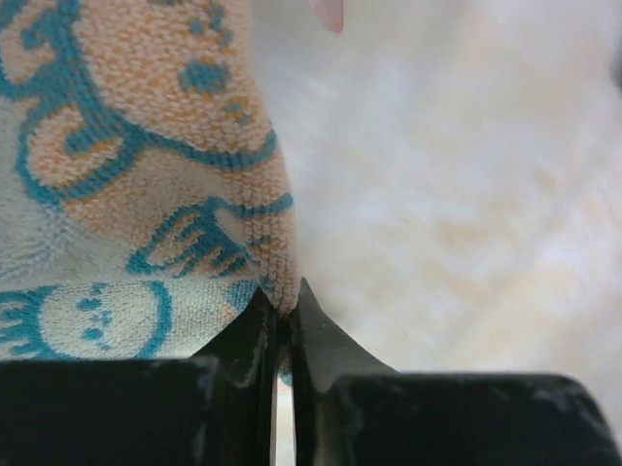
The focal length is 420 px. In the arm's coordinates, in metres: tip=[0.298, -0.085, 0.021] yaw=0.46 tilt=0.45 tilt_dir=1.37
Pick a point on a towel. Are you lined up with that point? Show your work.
Towel: pixel (82, 217)
Going straight down, the gripper lands at: (278, 273)
Error right in the picture ≈ -0.060 m
Error up in the picture ≈ 0.035 m
Picture right, in the arm's axes = (cos(yaw), sin(yaw)) = (cos(0.46), sin(0.46)) = (0.896, 0.444)
Picture up, in the arm's axes = (-sin(yaw), cos(yaw)) = (-0.444, 0.896)
Move = error right * picture right + error up * picture up = -0.060 * (0.896, 0.444) + 0.035 * (-0.444, 0.896) = (-0.069, 0.005) m
New position = tip + move = (0.298, -0.085) + (-0.069, 0.005) = (0.229, -0.080) m
Length of the move = sqrt((-0.069)^2 + 0.005^2) = 0.069 m
Lined up (within 0.02 m)? 0.069 >= 0.02, so no
